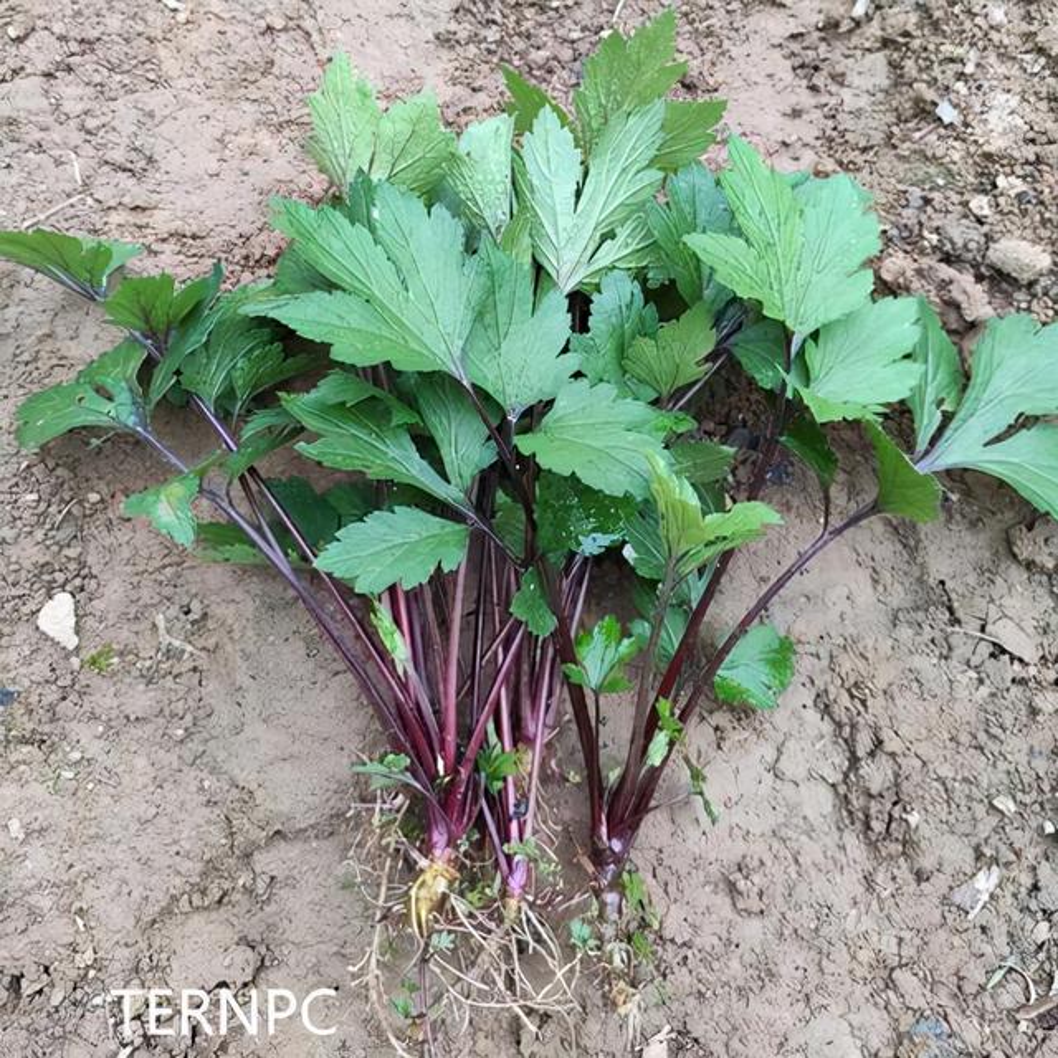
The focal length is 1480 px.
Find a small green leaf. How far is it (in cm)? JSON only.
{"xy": [792, 242], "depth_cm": 46.5}
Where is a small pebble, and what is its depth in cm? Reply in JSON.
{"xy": [1019, 258], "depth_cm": 52.8}
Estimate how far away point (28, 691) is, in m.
0.52
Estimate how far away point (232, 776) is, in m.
0.52
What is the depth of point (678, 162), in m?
0.51
